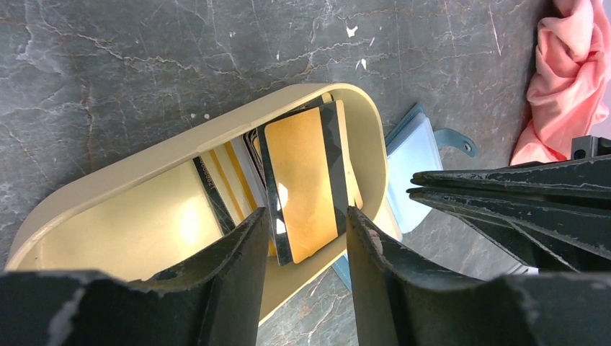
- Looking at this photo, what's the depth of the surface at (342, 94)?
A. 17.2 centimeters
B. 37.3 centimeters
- A
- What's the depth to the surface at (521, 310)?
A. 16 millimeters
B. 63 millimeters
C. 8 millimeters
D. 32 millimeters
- D
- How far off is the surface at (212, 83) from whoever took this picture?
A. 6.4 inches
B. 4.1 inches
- A
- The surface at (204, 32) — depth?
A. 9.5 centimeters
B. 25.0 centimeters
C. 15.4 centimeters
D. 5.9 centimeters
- C
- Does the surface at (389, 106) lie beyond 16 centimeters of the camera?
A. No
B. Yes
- B
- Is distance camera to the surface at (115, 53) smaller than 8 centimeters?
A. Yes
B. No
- B
